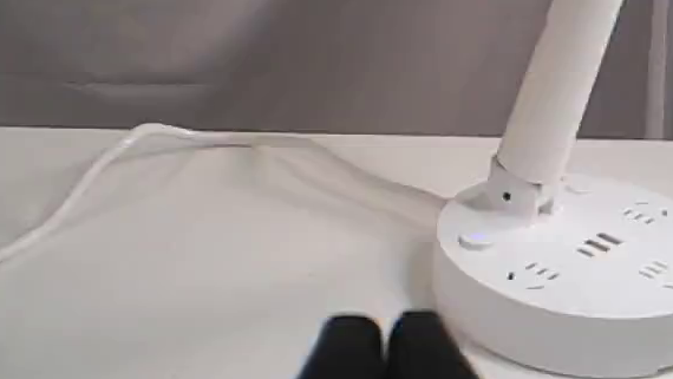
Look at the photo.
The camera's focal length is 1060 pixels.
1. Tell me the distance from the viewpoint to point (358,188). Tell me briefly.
0.633 metres, roughly.
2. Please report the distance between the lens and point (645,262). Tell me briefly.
Point (645,262) sits about 0.504 metres away.
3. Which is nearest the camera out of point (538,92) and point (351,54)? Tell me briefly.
Point (538,92).
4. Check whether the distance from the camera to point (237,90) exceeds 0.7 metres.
Yep
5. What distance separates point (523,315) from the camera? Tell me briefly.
Somewhere near 0.473 metres.
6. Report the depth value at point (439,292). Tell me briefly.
I'd say 0.514 metres.
